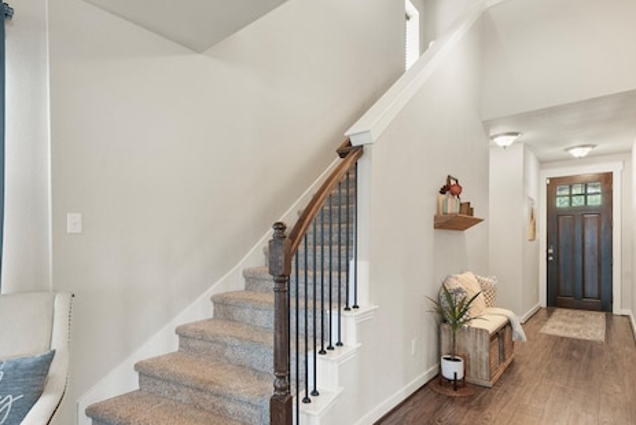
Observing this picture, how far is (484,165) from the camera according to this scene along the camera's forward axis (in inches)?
193

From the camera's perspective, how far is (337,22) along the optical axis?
14.7 feet

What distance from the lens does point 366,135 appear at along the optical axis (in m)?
2.58

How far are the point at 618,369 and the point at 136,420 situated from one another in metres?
4.22

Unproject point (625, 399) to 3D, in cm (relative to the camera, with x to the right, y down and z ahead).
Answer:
(231, 142, 315)

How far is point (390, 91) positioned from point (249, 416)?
7.89 ft

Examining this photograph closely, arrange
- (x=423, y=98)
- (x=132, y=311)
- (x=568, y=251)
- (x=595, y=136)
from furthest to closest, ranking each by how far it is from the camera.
(x=568, y=251) > (x=595, y=136) > (x=423, y=98) > (x=132, y=311)

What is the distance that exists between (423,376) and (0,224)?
10.3 feet

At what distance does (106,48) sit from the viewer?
239 cm

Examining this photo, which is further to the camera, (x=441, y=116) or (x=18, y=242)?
(x=441, y=116)

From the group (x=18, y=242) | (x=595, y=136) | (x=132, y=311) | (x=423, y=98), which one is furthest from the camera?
(x=595, y=136)

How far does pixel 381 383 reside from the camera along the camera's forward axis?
105 inches

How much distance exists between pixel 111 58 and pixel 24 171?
868 mm

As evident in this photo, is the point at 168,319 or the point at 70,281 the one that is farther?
the point at 168,319

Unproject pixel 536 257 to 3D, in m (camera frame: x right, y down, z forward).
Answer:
(3.70, 0.80, 7.16)

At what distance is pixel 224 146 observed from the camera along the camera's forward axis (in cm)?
312

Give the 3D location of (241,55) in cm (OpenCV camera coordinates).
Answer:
(-64, -126, 328)

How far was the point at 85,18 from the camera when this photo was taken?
2.30 metres

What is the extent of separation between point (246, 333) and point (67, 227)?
1.25 metres

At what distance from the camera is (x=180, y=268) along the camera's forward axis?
277cm

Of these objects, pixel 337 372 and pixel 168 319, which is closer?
pixel 337 372

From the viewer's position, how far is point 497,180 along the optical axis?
6223mm

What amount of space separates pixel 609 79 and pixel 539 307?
4.42 m
